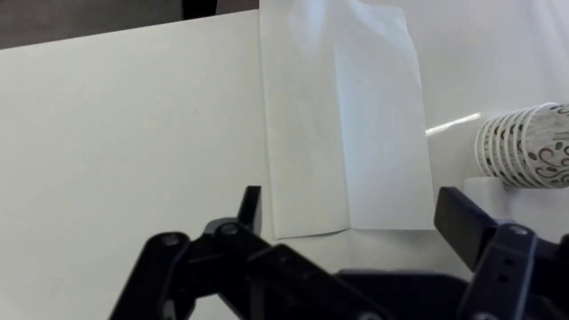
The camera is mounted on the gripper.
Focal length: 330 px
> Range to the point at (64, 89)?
About 10.3 in
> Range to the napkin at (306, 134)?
About 12.4 in
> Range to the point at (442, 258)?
About 13.7 in
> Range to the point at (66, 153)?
About 10.1 in
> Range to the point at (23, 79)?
About 10.0 in
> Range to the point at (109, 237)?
About 10.2 in
